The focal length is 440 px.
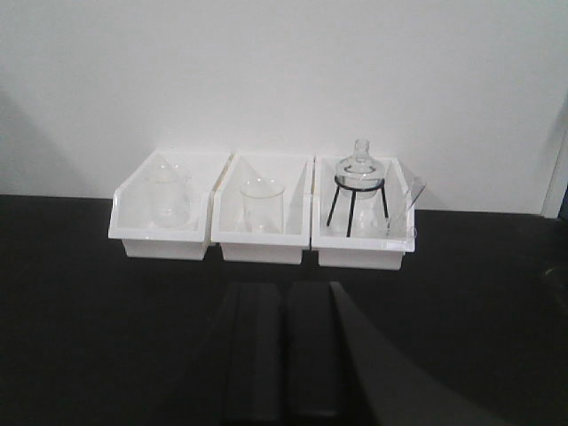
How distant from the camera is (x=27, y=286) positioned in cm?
67.3

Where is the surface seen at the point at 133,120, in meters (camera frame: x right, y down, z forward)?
(-0.288, -0.151, 0.849)

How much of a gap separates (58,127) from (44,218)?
0.180m

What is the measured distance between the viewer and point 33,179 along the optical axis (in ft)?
3.039

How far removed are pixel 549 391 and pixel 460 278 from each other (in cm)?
21.0

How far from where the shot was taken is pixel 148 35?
0.774m

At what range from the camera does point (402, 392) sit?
0.071 metres

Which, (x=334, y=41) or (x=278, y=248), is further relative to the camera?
(x=334, y=41)

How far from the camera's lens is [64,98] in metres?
0.840

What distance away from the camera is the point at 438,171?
0.850 metres

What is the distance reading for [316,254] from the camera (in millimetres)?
740

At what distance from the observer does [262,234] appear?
2.216ft

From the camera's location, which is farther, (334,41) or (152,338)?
(334,41)

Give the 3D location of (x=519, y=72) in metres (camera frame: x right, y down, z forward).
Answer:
(0.401, -0.216, 0.756)

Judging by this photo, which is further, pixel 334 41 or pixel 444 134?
pixel 444 134

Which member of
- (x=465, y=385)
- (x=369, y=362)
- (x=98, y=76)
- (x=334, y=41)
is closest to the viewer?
(x=369, y=362)

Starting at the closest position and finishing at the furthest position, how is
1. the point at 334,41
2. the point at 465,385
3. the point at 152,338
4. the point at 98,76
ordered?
the point at 465,385, the point at 152,338, the point at 334,41, the point at 98,76

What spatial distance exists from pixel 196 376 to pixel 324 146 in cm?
78.2

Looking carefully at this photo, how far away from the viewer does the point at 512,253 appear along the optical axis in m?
0.751

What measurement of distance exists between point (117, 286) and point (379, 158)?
513 millimetres

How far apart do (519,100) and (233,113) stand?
0.508m

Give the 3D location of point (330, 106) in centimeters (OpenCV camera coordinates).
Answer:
(8.6, -16.9, 80.7)

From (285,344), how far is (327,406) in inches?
0.68
